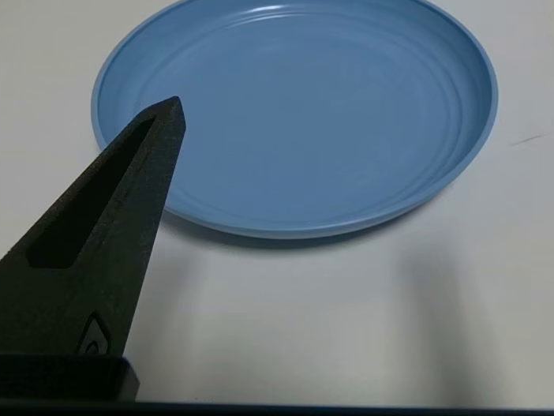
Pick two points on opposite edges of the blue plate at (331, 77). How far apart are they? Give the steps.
True size ≈ 18.9 cm
Edge pixels: (91, 107), (495, 107)
Size in the image = 495 - 91 = 404 px
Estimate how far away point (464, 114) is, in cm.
25.9
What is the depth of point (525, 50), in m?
0.323
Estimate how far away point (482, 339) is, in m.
0.188
